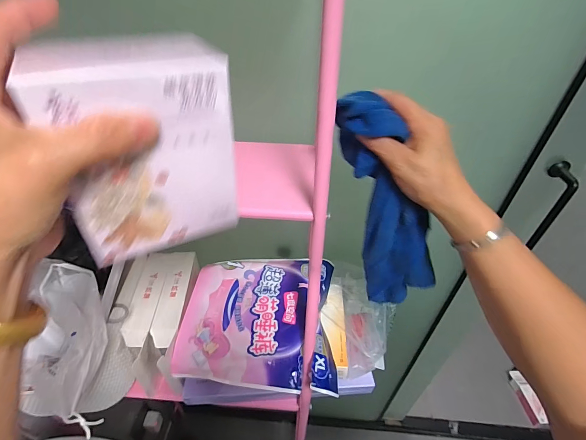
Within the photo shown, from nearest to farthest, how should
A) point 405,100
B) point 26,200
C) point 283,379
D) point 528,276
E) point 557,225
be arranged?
point 26,200
point 528,276
point 405,100
point 283,379
point 557,225

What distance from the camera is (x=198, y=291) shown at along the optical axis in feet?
1.645

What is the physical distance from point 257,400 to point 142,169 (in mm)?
436

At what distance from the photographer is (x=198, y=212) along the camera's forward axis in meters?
0.229

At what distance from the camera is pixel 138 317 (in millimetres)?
456

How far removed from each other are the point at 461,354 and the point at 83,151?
1.398m

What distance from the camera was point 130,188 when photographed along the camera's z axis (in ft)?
0.627

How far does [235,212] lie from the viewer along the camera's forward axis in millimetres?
242

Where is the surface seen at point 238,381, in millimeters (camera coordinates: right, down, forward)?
(-76, 224, 429)

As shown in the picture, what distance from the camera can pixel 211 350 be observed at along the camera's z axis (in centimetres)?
44.8

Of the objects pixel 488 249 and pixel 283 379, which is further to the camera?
pixel 283 379

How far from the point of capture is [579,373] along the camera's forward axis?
9.32 inches

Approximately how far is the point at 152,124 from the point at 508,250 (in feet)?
0.963

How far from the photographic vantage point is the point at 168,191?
0.206 m

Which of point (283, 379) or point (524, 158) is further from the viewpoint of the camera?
point (524, 158)

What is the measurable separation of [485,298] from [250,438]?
1.131 m

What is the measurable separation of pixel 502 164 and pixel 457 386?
1.058 meters

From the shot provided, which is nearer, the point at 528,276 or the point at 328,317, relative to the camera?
the point at 528,276

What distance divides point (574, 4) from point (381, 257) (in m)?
0.401

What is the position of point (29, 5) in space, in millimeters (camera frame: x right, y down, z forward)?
(-141, -115, 165)

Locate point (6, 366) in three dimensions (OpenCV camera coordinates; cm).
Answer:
(-15.9, 8.1, 17.2)

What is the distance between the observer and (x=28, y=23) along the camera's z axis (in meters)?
0.167

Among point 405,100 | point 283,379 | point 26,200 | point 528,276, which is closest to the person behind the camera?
point 26,200
